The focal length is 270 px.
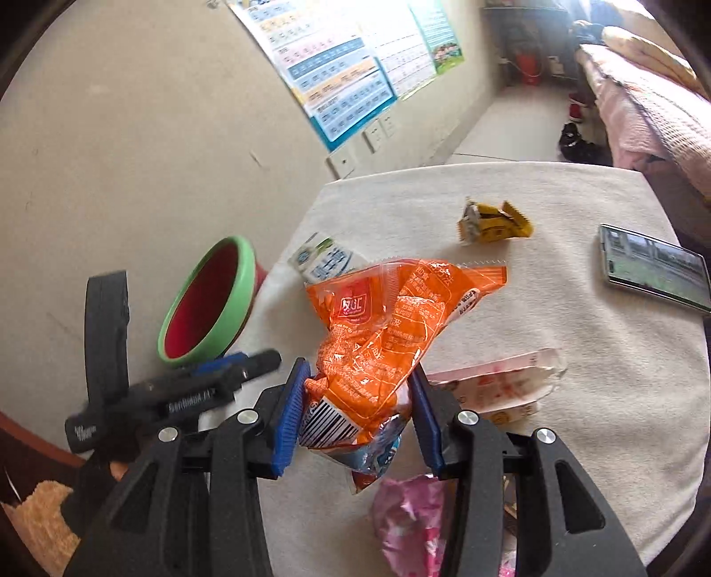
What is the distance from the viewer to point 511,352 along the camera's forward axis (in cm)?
18.6

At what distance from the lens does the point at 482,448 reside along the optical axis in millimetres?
60

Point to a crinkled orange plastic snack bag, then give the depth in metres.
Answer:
[391, 328], 0.108 metres

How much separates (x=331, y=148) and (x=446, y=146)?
69.8cm

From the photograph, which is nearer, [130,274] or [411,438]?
[411,438]

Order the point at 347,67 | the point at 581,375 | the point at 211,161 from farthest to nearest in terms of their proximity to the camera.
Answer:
the point at 347,67
the point at 211,161
the point at 581,375

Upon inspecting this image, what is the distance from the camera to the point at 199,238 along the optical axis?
53.9 centimetres

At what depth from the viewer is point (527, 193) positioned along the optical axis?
0.853ft

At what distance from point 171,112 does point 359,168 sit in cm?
58.5

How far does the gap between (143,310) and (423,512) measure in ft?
2.111

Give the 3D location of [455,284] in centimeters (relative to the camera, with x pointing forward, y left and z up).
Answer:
(11.5, -4.4, 0.7)

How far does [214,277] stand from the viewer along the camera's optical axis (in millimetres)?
492

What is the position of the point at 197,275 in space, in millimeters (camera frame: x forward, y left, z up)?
(478, 314, 48)

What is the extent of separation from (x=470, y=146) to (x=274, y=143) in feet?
3.328

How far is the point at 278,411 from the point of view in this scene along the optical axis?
0.264 feet

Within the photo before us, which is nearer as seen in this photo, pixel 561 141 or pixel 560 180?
pixel 560 180

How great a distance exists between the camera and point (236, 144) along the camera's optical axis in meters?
0.516

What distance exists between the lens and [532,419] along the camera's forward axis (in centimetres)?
15.1

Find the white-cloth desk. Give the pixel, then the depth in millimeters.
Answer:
(577,346), 159 millimeters
